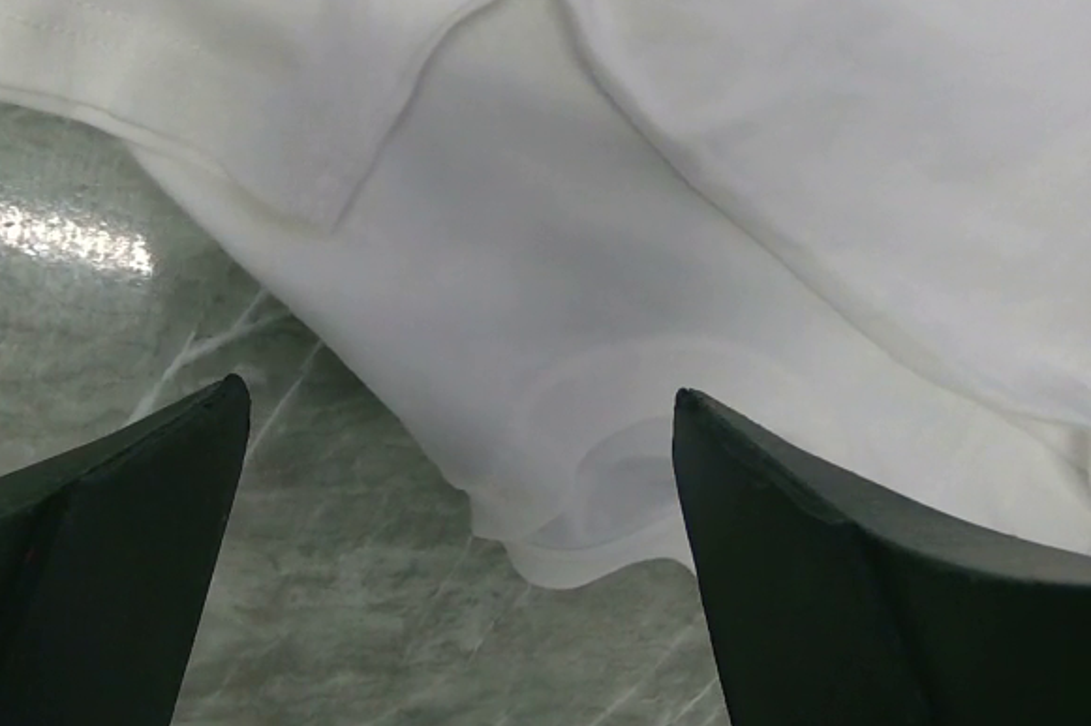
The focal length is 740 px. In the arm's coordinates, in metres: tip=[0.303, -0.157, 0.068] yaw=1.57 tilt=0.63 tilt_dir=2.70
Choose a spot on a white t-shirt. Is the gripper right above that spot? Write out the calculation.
White t-shirt: pixel (847, 45)
Spot straight below the gripper: (406, 317)
Error right in the image ~ 0.127 m
Error up in the image ~ 0.071 m
Image right, in the arm's axes = (cos(yaw), sin(yaw)) = (cos(1.57), sin(1.57)) = (0.001, 1.000)
Image up, in the arm's axes = (-sin(yaw), cos(yaw)) = (-1.000, 0.001)
Move = error right * image right + error up * image up = 0.127 * (0.001, 1.000) + 0.071 * (-1.000, 0.001) = (-0.071, 0.127) m
New position = tip + move = (0.303, -0.157) + (-0.071, 0.127) = (0.232, -0.030) m
Distance to move = sqrt((-0.071)**2 + 0.127**2) = 0.145 m
Lined up (within 0.02 m)? 0.145 >= 0.02, so no
